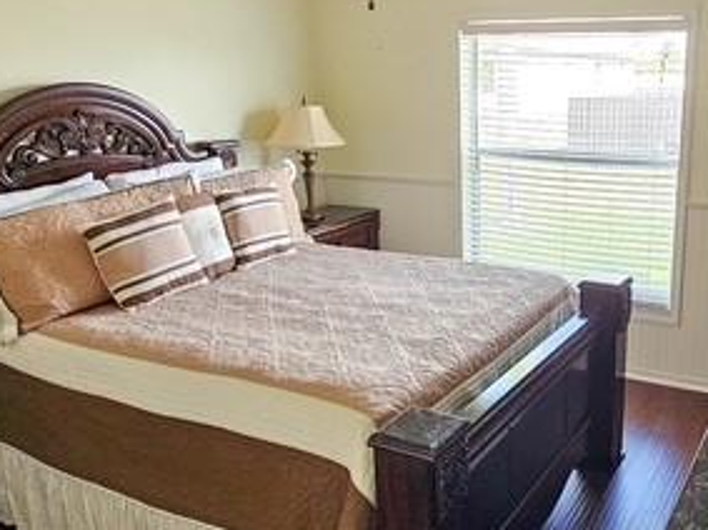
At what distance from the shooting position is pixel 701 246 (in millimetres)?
3336

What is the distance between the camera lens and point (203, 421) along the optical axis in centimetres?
203

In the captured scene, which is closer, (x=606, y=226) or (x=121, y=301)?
(x=121, y=301)

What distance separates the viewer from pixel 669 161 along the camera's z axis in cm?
338

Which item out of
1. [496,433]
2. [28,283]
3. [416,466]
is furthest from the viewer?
[28,283]

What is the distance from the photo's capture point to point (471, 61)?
391 centimetres

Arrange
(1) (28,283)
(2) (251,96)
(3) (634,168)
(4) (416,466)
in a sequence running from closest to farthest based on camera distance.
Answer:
(4) (416,466) < (1) (28,283) < (3) (634,168) < (2) (251,96)

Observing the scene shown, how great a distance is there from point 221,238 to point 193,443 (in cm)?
124

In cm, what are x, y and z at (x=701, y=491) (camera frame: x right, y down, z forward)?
(66, 43, 122)

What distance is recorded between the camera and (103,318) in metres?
2.56

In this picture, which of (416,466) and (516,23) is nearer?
(416,466)

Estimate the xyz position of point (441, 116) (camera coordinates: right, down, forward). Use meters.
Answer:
(0.54, -0.89, 4.05)

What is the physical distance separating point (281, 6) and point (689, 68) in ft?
7.83

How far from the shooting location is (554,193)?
3.84 m

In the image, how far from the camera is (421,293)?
2.69 m

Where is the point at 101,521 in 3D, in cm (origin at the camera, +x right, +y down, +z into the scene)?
(-77, 81, 235)

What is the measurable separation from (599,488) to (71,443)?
6.33ft

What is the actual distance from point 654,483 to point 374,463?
1.61 meters

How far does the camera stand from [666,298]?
139 inches

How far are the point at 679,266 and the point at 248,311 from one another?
7.39ft

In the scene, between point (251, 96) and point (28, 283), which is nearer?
point (28, 283)

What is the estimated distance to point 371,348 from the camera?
2173 millimetres

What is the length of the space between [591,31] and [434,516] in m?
2.78
